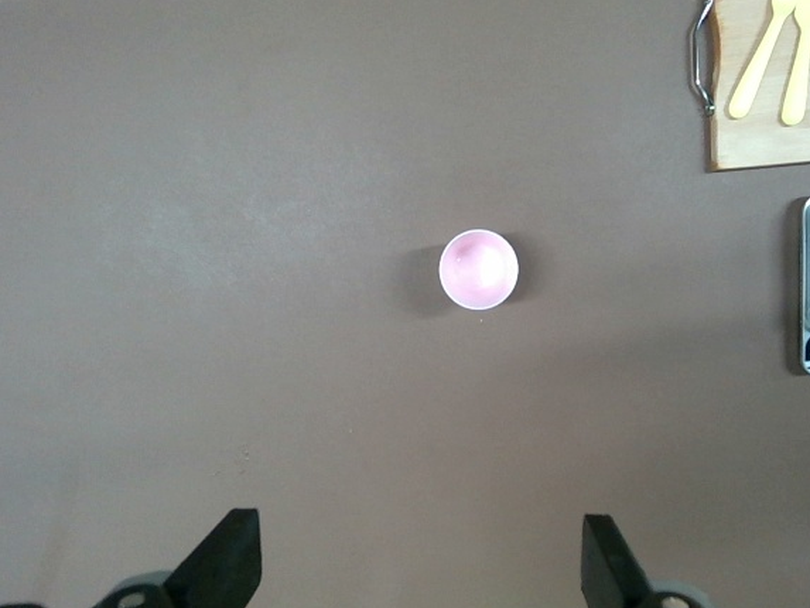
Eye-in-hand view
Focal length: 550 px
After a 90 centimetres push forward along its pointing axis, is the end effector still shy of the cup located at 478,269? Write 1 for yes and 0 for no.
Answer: 0
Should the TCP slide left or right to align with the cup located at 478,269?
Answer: It's right for the cup located at 478,269.
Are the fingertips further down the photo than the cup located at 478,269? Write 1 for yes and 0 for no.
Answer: 1.
